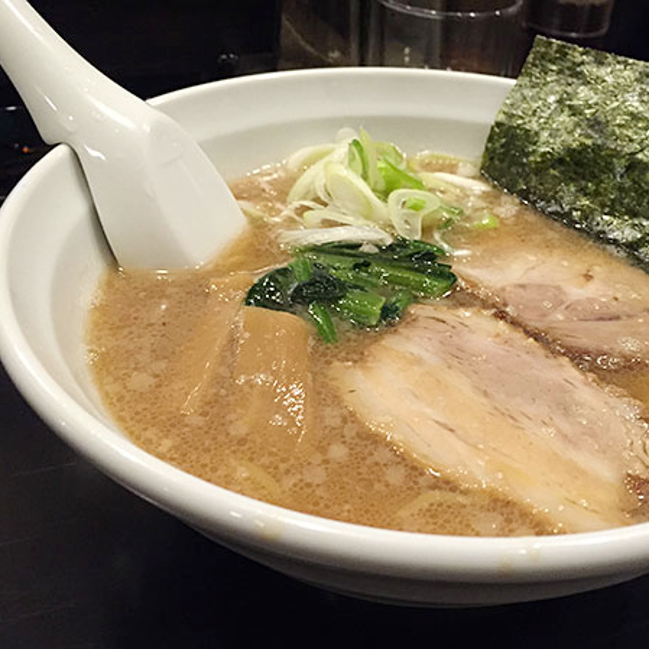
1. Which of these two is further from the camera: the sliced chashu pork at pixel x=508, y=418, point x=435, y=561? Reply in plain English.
Between point x=435, y=561 and the sliced chashu pork at pixel x=508, y=418, the one that lies farther from the camera is the sliced chashu pork at pixel x=508, y=418.
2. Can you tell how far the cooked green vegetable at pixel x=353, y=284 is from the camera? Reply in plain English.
The estimated depth of the cooked green vegetable at pixel x=353, y=284 from the camera is 12.8 inches.
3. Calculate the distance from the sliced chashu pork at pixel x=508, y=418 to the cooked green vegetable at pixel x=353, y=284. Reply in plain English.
The segment joining the sliced chashu pork at pixel x=508, y=418 and the cooked green vegetable at pixel x=353, y=284 has a length of 2.5 inches.
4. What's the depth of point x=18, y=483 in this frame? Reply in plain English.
The distance between the lens and point x=18, y=483 is 12.2 inches.
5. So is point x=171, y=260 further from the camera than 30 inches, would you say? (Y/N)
N.
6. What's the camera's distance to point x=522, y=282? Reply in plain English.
In this image, the depth of point x=522, y=282 is roughly 13.4 inches.
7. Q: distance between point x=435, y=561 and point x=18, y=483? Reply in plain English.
Point x=435, y=561 and point x=18, y=483 are 5.4 inches apart.
